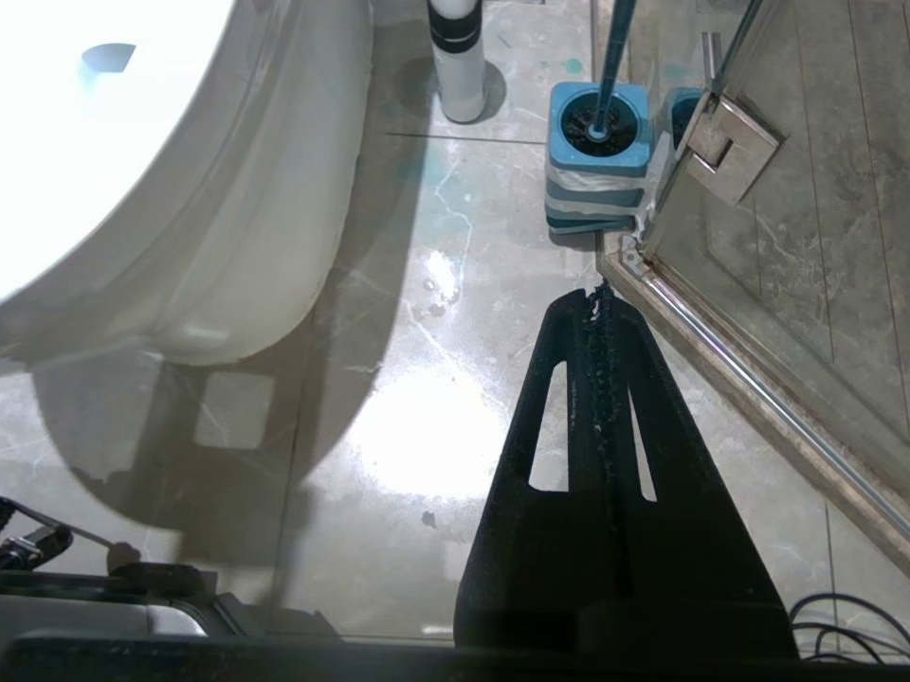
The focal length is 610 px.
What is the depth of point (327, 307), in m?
0.70
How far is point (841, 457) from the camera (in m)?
0.60
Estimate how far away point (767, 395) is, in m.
0.62
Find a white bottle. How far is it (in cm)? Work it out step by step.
Location: (459, 107)
Edges: (434, 62), (483, 59)
Apparent size = √((483 − 434)² + (62 − 59)²) = 49 px
Real size ≈ 5.5 cm
Distance = focal length × real size ÷ apparent size = 610 × 5.5 ÷ 49 = 68.5 cm
